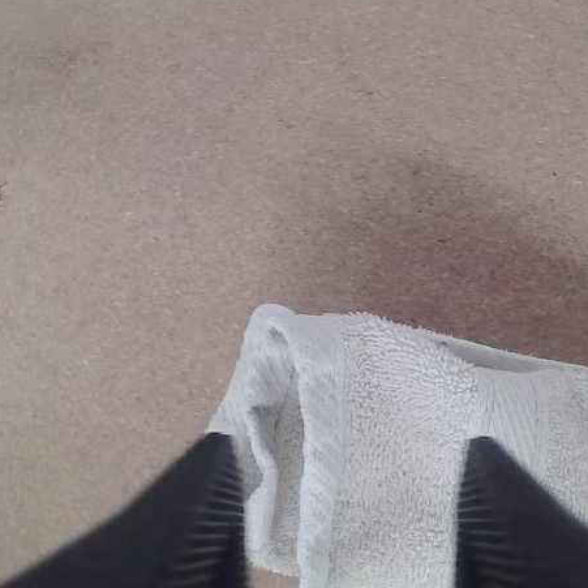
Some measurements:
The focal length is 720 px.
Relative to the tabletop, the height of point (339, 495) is 2.5 in.
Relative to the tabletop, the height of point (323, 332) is 2.6 in.
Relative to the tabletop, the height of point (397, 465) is 2.4 in.
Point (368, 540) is 2.4 in above the tabletop.
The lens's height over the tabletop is 10.4 in.
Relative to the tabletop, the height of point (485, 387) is 2.3 in.
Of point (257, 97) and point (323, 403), point (257, 97) is lower.
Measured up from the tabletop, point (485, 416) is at 2.3 in.
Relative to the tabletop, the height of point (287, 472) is 2.3 in.
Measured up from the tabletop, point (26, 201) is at 0.0 in.
